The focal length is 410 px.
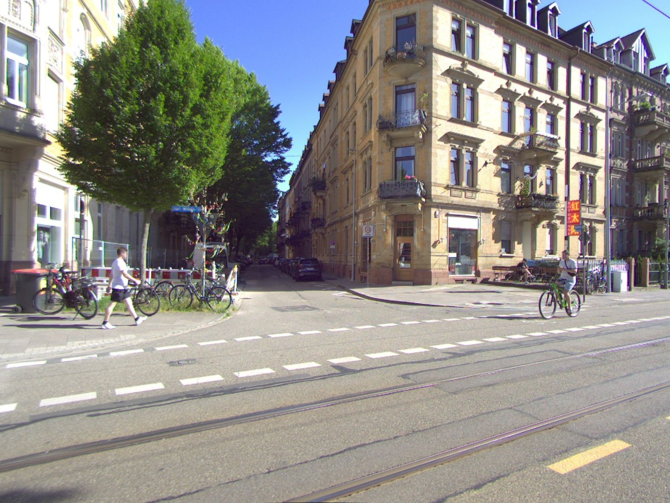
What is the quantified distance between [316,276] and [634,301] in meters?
17.4

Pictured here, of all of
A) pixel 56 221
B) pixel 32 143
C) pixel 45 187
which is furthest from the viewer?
pixel 56 221

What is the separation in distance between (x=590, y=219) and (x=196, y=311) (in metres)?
30.9

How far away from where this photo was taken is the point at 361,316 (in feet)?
32.3

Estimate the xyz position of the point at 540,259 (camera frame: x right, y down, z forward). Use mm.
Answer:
(12452, 490, 25485)

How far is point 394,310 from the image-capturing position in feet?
34.9

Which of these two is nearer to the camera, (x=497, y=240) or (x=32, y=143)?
(x=32, y=143)

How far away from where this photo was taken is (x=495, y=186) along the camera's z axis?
25.6 meters

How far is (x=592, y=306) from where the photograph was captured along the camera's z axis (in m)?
12.7

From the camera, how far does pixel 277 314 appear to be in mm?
9970

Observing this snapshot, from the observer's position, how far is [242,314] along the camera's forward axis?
1000 cm

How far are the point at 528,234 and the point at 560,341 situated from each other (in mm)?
22671

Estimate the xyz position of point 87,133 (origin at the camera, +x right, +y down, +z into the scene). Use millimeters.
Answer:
(-6654, -3031, 10853)

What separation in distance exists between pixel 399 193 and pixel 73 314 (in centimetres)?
1642

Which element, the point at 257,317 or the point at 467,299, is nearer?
the point at 257,317

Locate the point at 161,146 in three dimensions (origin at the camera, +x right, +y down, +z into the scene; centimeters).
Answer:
(-543, -317, 1276)

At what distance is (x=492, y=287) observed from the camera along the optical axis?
1815 centimetres

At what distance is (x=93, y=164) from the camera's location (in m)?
10.9

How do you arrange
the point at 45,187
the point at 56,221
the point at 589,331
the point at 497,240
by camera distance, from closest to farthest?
1. the point at 589,331
2. the point at 45,187
3. the point at 56,221
4. the point at 497,240

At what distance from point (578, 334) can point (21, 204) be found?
16936 millimetres

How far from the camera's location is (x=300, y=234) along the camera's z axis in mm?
60900

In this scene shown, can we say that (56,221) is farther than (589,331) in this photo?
Yes

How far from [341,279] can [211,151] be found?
11.9 metres
